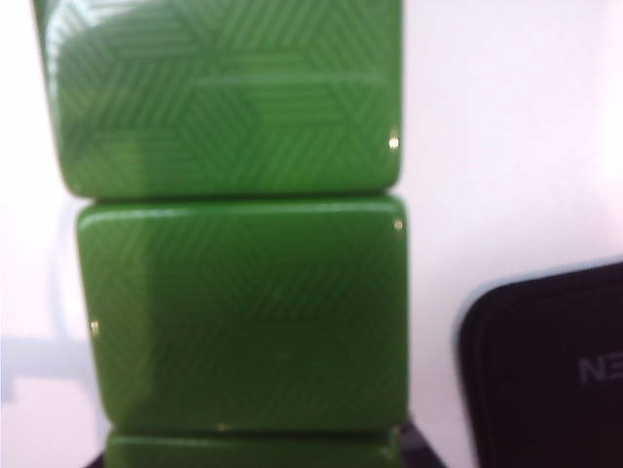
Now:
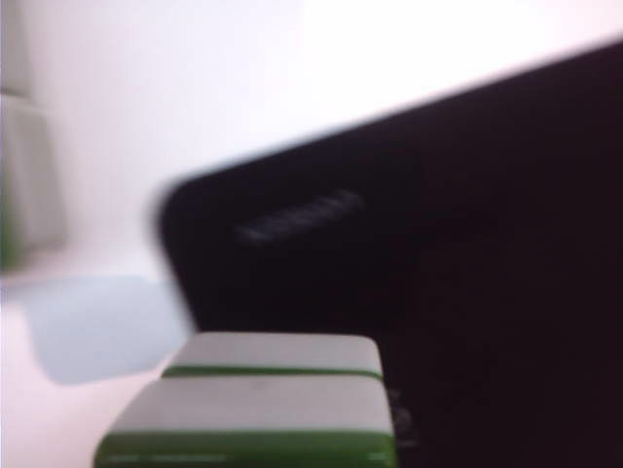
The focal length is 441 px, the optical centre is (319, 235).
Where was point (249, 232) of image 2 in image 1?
[586, 363]
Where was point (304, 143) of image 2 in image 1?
out of view
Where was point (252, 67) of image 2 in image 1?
out of view
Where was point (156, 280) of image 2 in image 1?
[448, 398]
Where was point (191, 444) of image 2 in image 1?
on the gripper
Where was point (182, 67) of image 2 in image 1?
[545, 148]
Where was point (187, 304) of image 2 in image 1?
[483, 438]
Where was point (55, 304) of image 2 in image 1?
hidden
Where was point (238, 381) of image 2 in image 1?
out of view
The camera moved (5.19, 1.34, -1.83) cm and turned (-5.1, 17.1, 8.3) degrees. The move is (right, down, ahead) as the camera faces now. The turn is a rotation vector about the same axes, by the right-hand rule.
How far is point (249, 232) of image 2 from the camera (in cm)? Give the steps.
In image 1: (586, 363)
Lens distortion: small
Corrected for the turn = (586, 363) rotated by (5.1, -17.1, -8.3) degrees = (438, 283)
Disparity in x = 438 - 249 = 189 px
Pixels from centre = 438 - 319 = 119 px
Depth = (focal length * move right - pixels from centre * move ahead) / disparity = (441 * 5.19 - 119 * (-1.83)) / 189 = (2288.79 - (-217.77)) / 189 = 2506.56 / 189 = 13.3 cm
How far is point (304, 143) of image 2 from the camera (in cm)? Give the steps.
In image 1: out of view, so can't triangulate
Depth: about 13.1 cm
